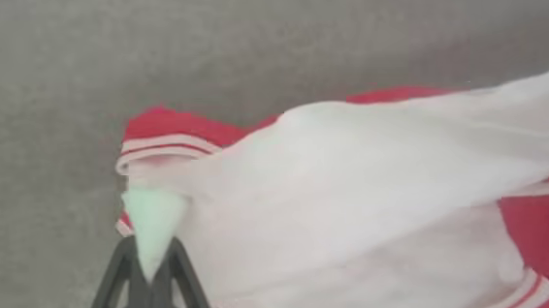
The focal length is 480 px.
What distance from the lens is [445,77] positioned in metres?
0.279

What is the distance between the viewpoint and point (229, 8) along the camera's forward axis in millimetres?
264

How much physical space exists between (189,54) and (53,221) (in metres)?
0.112

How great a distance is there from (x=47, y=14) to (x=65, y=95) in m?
0.050

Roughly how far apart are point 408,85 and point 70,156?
0.180 metres

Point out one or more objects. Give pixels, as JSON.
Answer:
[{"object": "white sleeve", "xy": [365, 164]}]

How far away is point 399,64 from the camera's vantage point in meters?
0.275

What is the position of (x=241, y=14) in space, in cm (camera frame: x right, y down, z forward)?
(-1.8, -7.6, 26.5)

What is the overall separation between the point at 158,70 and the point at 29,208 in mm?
98

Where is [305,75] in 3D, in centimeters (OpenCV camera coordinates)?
(1.5, -4.1, 26.2)

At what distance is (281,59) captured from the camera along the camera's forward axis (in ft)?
0.859

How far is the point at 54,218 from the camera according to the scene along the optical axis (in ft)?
0.703

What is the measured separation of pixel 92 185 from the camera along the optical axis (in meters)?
0.222

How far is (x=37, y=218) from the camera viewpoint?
21.3 cm

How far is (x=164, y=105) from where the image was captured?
0.240 meters
